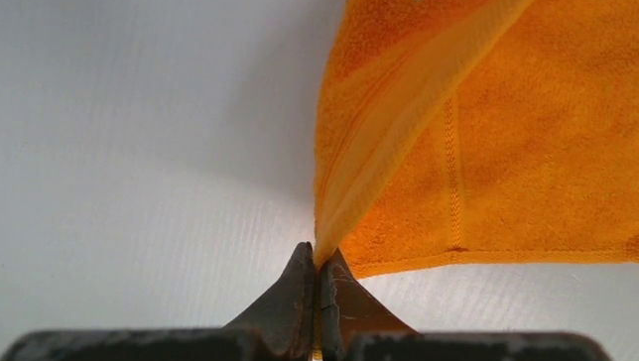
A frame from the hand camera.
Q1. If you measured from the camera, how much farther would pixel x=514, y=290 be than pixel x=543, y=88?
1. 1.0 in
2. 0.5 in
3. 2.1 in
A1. 1

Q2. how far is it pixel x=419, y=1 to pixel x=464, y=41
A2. 0.8 in

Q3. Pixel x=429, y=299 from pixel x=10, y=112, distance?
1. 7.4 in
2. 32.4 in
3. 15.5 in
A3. 1

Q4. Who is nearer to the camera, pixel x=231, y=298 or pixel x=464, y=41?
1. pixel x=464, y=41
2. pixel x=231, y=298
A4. 1

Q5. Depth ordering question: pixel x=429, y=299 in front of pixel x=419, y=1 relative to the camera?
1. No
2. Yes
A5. 1

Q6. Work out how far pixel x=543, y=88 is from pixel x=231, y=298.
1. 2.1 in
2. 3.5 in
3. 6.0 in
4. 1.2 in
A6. 3

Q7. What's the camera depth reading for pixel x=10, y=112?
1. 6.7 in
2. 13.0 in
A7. 1

